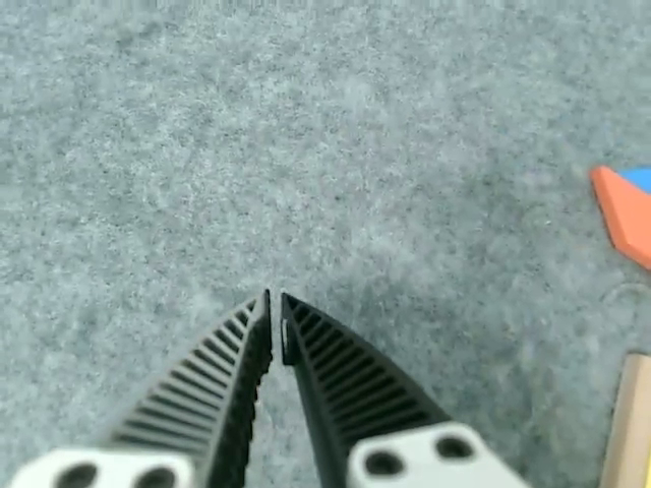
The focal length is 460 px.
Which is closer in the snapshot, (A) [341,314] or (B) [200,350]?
(B) [200,350]

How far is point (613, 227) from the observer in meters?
0.194

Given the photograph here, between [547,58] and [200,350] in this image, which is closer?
[200,350]

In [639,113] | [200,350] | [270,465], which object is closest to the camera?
[200,350]

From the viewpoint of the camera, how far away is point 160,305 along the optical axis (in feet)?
0.582

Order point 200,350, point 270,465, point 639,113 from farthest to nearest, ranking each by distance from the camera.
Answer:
point 639,113 > point 270,465 > point 200,350

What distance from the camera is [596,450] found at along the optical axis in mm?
177

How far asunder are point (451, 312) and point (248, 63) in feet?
0.455

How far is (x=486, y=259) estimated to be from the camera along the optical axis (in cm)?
19.1

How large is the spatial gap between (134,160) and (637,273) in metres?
0.215

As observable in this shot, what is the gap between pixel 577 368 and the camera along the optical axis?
0.184 metres

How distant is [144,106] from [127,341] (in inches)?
3.86

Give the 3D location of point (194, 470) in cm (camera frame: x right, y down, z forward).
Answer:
(-2.0, 3.4, 7.1)

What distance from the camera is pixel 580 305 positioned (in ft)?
0.623

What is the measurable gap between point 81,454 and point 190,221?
0.404 feet

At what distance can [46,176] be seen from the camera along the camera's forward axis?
0.186 metres

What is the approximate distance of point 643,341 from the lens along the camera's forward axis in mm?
188

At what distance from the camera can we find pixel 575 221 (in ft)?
0.651

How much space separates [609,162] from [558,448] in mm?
125

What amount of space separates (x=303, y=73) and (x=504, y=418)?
166 mm

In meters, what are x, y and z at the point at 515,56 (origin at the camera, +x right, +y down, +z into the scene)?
(0.090, -0.089, 0.217)

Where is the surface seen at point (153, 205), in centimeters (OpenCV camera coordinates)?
(-6.9, -1.6, 18.6)
